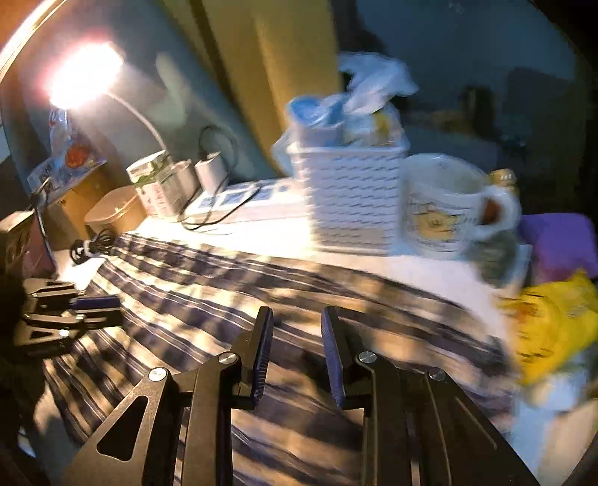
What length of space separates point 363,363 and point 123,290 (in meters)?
0.297

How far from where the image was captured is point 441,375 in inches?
2.66

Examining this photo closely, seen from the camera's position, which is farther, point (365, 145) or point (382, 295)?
point (382, 295)

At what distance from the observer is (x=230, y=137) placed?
26.4 cm

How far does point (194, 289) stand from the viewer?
0.220 metres

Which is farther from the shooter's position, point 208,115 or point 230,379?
point 208,115

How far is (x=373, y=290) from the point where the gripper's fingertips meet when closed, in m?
0.091

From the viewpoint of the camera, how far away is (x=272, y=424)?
11.5 centimetres

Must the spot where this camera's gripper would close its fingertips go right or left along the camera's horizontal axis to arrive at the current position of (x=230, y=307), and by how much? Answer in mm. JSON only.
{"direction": "left", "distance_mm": 59}

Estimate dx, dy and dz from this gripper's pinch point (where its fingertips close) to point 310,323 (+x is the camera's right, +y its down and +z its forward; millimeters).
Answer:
(9, 13, 37)

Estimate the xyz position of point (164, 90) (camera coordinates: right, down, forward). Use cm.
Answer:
(-16.6, -20.8, 19.7)

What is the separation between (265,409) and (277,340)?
53 mm

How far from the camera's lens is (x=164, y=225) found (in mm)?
336

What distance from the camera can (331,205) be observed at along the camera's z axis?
20.1 centimetres

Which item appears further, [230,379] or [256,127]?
[256,127]

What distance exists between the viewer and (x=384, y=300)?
18.5 cm

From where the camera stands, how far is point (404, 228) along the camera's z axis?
0.689ft

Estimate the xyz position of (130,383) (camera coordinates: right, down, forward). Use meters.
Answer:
(-0.155, 0.119, 0.149)

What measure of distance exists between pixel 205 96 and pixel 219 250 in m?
0.187

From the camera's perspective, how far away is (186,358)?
16.3 centimetres

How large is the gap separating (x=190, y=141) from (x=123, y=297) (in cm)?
23.3

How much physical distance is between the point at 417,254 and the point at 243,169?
255 millimetres

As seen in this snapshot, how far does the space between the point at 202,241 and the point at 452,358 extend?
0.998ft

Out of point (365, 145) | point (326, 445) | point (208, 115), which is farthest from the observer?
point (208, 115)

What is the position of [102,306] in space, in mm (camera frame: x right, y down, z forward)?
(-184, 48, 158)

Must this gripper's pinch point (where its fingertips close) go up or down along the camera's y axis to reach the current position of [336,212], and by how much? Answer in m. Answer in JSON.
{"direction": "up", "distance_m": 0.076}

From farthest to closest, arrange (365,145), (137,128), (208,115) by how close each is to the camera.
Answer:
(137,128) → (208,115) → (365,145)
